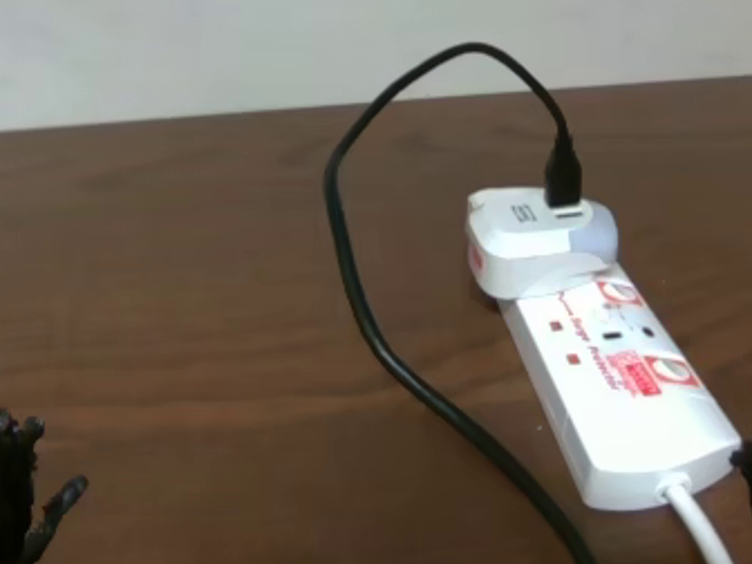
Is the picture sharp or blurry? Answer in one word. Blurry
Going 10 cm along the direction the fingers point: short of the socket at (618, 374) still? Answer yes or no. yes
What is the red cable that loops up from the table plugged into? The looping cable is black, not red; it's plugged into a white adapter.
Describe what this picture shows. A white surge protector lies on a brown wood-grain surface with a white adapter plugged into one end and a black cable looping out of the adapter, while dark gripper tips show at the lower edges.
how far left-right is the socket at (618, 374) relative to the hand 10.0 cm to the right
